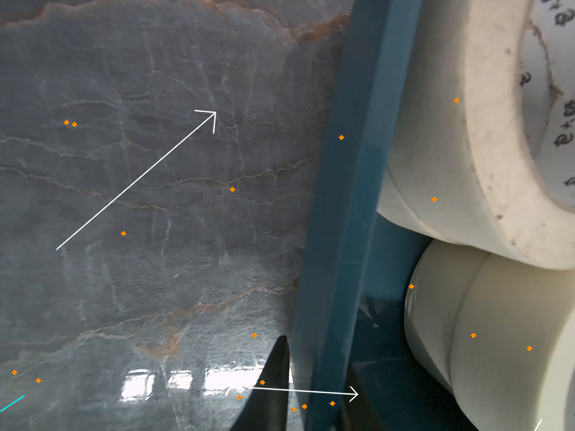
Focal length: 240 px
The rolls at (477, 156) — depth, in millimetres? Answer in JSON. {"answer_mm": 59}
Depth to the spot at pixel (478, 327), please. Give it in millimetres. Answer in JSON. {"answer_mm": 97}
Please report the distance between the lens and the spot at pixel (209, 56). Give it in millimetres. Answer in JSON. {"answer_mm": 111}
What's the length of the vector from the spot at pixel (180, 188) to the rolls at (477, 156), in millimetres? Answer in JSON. {"answer_mm": 114}
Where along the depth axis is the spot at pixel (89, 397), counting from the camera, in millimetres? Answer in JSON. {"answer_mm": 118}
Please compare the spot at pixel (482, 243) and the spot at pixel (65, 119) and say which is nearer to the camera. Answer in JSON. {"answer": "spot at pixel (482, 243)"}
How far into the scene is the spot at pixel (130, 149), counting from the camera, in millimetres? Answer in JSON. {"answer_mm": 108}
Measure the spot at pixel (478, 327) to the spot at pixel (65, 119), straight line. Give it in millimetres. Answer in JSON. {"answer_mm": 187}
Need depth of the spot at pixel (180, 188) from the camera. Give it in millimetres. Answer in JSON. {"answer_mm": 116}
